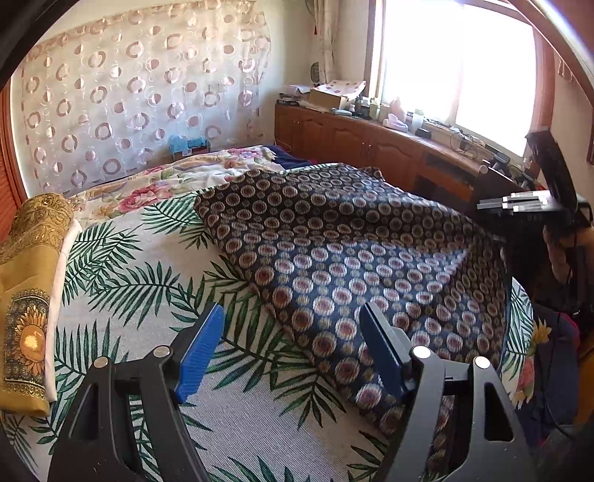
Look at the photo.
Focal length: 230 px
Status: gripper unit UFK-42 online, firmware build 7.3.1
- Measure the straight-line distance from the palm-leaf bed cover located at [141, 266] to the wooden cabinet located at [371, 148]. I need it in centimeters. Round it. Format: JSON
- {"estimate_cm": 142}
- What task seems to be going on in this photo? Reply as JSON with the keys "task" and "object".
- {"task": "spreading or folding cloth on a bed", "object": "dark patterned cloth"}
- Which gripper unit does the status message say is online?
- UFK-42
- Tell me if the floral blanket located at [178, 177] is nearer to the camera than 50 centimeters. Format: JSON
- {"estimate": false}
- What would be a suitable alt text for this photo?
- A gripper's view of a dark patterned cloth being handled on a leaf-print bed in a bright-windowed bedroom.
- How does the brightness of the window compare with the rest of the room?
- The window is blown out to white, while the rest of the room is noticeably darker.
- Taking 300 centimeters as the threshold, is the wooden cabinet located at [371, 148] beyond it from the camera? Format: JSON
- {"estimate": false}
